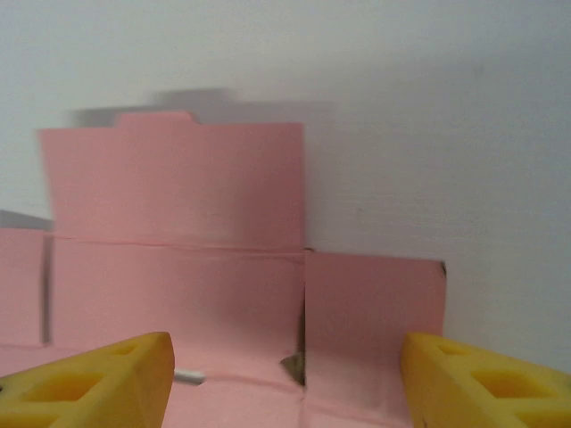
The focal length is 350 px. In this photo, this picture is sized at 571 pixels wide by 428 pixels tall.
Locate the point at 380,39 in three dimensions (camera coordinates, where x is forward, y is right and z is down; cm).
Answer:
(10.3, 2.8, -5.2)

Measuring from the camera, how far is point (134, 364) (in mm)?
72

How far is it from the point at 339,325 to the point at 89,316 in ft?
0.301

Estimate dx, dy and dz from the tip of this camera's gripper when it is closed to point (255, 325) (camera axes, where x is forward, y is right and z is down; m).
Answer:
(0.016, -0.011, 0.000)

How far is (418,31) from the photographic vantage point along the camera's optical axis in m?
0.101

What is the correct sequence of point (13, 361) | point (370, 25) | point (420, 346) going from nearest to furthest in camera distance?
point (420, 346) < point (370, 25) < point (13, 361)

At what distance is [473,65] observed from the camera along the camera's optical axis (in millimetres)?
97

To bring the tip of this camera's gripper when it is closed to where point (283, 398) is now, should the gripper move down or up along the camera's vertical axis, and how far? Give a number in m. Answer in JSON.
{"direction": "down", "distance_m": 0.022}

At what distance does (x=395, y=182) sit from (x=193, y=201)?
0.064 meters

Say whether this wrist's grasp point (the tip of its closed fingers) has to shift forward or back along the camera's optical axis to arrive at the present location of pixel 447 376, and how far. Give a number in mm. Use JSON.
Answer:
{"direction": "back", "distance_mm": 24}

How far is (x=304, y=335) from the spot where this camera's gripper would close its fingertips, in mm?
12

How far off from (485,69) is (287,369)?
105 mm

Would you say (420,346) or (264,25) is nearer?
(420,346)

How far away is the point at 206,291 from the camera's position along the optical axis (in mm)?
114

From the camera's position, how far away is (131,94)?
0.124m

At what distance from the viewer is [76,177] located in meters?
0.124

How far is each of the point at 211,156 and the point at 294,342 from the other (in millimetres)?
64

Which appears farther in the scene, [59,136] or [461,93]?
[59,136]

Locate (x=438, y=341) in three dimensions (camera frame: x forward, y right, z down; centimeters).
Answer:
(8.3, 3.6, 3.1)

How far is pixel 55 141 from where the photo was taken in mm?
124

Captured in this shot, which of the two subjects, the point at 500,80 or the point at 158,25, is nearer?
the point at 500,80

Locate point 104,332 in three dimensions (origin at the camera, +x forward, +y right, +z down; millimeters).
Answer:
(125, -66, 43)

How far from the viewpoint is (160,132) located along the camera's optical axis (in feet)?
0.379

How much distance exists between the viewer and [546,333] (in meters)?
0.091

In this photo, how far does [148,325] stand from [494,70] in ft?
0.439

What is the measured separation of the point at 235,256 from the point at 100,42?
0.312 ft

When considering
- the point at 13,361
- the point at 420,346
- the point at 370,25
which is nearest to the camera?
the point at 420,346
